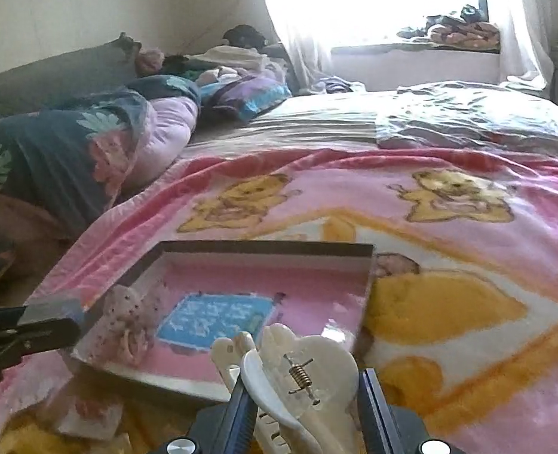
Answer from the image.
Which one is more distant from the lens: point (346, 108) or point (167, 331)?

Probably point (346, 108).

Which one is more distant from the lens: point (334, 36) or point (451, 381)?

Probably point (334, 36).

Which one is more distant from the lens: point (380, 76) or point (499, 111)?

Probably point (380, 76).

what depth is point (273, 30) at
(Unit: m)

Estimated at 2.59 m.

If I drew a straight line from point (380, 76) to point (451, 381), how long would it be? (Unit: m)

It's about 2.75 m.

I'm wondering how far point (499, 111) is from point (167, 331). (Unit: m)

Around 1.21 m, point to point.

